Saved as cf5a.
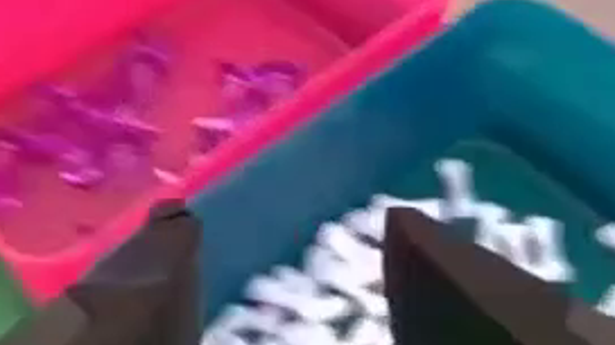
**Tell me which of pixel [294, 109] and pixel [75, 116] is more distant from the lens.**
pixel [75, 116]

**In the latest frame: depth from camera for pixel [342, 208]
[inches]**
10.2 inches

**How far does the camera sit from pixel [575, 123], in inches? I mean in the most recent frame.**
10.3 inches

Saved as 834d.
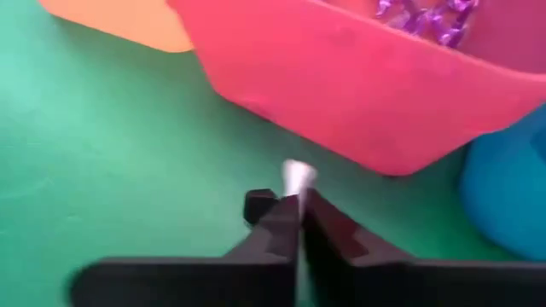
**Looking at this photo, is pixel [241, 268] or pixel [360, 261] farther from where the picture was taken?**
pixel [360, 261]

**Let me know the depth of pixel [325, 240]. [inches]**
2.9 inches

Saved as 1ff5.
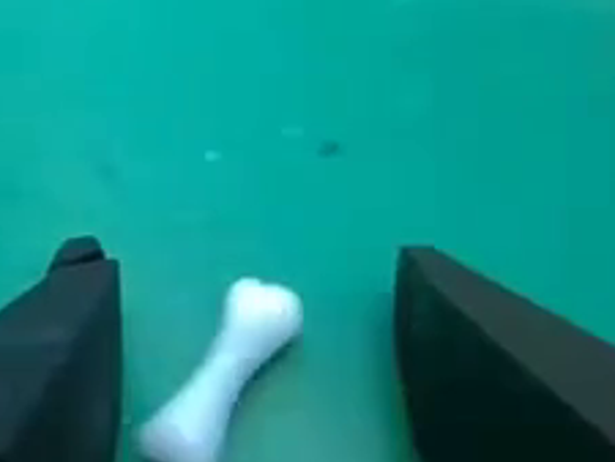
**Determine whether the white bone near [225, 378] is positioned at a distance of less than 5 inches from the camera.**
yes

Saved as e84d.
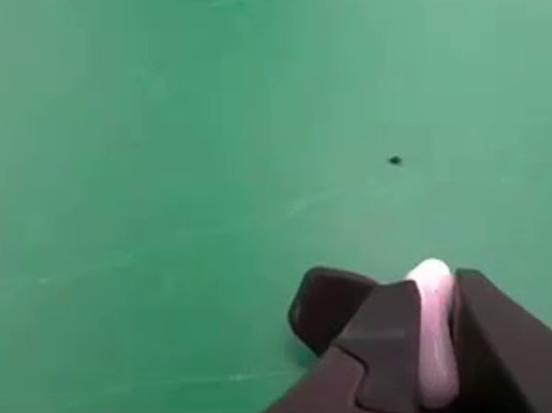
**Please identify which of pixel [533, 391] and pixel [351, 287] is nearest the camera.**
pixel [533, 391]

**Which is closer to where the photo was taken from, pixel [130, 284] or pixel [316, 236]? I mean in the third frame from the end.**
pixel [130, 284]

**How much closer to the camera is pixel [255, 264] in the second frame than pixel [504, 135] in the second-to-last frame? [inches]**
3.6 inches

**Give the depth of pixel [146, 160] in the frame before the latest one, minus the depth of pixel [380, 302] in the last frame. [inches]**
1.2 inches

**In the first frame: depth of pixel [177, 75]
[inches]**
12.0 inches

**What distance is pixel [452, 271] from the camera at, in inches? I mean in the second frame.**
1.3 inches

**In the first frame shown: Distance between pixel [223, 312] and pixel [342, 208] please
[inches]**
2.2 inches

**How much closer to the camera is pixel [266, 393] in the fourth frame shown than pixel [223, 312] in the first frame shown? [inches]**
5.4 inches

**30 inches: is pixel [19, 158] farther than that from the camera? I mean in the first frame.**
no

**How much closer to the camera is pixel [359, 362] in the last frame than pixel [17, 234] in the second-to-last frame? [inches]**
1.6 inches

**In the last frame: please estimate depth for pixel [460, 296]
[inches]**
3.7 inches

